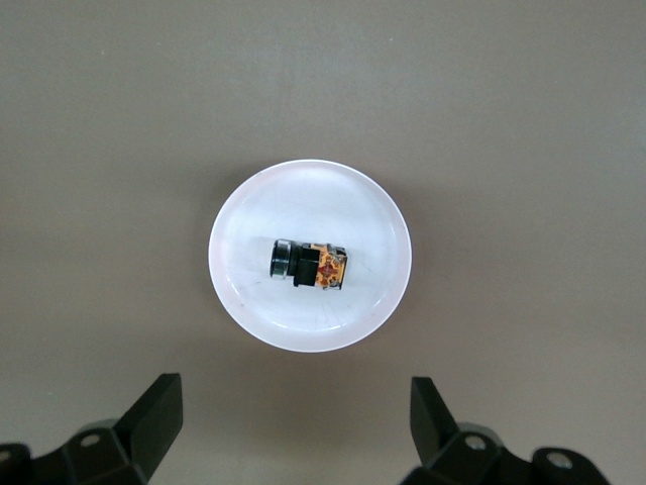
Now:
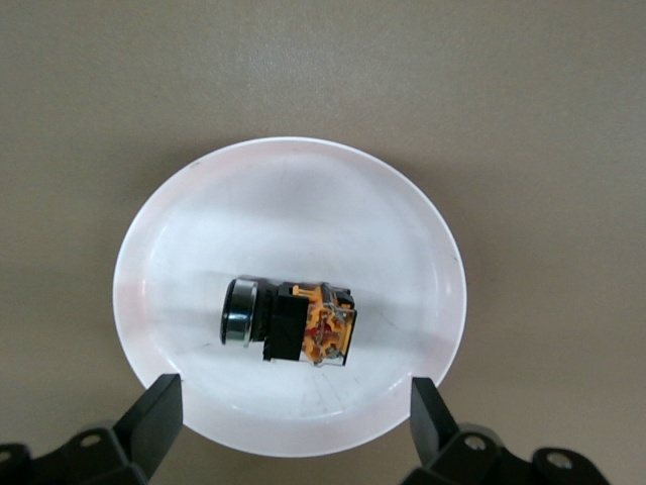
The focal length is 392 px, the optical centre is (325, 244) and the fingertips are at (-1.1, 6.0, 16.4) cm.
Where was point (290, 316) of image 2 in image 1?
[309, 259]
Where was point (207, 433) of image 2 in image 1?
[259, 336]
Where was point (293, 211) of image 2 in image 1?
[311, 201]
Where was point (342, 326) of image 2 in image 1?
[339, 266]
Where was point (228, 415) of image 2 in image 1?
[271, 328]
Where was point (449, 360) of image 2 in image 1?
[402, 291]
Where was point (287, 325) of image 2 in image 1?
[307, 265]
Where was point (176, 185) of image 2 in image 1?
[246, 186]
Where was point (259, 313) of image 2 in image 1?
[292, 258]
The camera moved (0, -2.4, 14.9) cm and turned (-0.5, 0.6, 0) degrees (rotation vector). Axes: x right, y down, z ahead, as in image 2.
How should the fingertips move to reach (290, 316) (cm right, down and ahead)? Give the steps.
In image 1: (309, 259)
Lens distortion: small
With the camera's turn undone = (309, 259) rotated by (0.5, -0.6, 0) degrees = (305, 256)
Disparity in y = 256 - 316 = -60 px
Pixels from centre = 256 - 244 = 12 px
Depth = (focal length · move down - pixels from centre · move ahead) / disparity = (392 · (-2.4) - 12 · 14.9) / (-60) = (-940.8 - 178.8) / (-60) = -1119.6 / (-60) = 18.7 cm
Right of the camera = (x - centre x) · depth / focal length = (290 - 325) · 18.7 / 392 = -1.7 cm
Down from the camera = (y - centre y) · depth / focal length = (316 - 244) · 18.7 / 392 = 3.4 cm
Offset = (right, down, depth) - fingertips = (-1.7, 3.4, 18.7) - (-1.1, 6.0, 16.4) = (-0.6, -2.6, 2.3) cm
Between the fingers? no
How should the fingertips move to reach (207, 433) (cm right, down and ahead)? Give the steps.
In image 1: (259, 336)
Lens distortion: small
With the camera's turn undone = (259, 336) rotated by (0.5, -0.6, 0) degrees = (255, 333)
Disparity in y = 333 - 433 = -100 px
Pixels from centre = 333 - 244 = 89 px
Depth = (focal length · move down - pixels from centre · move ahead) / disparity = (392 · (-2.4) - 89 · 14.9) / (-100) = (-940.8 - 1326.1) / (-100) = -2266.9 / (-100) = 22.7 cm
Right of the camera ≈ -6.9 cm
Down from the camera ≈ 11.1 cm
Offset = (right, down, depth) - fingertips = (-6.9, 11.1, 22.7) - (-1.1, 6.0, 16.4) = (-5.8, 5.1, 6.3) cm
Between the fingers? no
